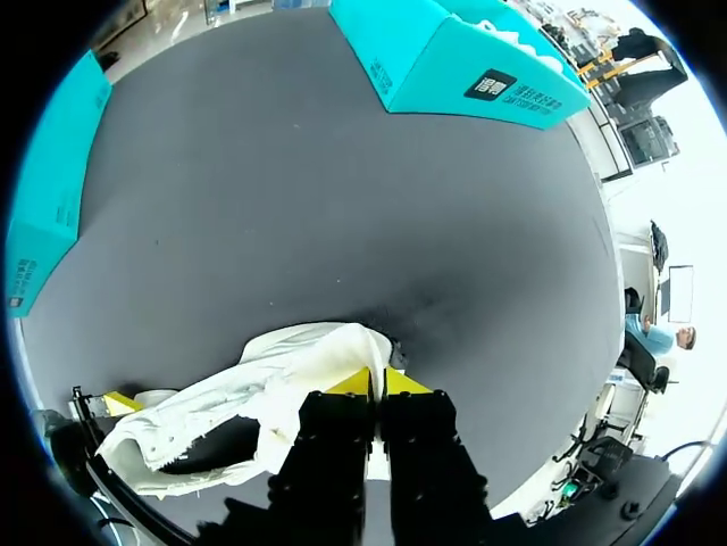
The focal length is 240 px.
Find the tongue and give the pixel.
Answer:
[342,342]

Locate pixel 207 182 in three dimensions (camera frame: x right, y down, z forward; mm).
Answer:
(-155, -88, 161)

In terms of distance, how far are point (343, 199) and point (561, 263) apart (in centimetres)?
33.6

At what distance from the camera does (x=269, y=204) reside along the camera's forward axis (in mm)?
180

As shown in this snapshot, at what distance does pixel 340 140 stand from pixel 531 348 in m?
0.337

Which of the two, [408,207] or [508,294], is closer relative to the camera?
[408,207]

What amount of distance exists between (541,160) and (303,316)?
0.422 m

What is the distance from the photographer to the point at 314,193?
19.1cm

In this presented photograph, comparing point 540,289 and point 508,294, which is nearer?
point 508,294

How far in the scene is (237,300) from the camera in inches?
6.69

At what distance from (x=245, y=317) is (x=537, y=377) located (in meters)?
0.371

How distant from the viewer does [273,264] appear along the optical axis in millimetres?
180

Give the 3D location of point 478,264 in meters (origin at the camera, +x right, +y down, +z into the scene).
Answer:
(0.106, -0.017, 0.240)

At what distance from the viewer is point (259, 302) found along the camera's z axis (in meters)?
0.176

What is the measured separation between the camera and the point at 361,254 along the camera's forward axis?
20.2 centimetres

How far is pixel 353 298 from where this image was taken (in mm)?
199

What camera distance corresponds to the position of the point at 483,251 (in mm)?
242

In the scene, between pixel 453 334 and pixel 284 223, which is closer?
pixel 284 223
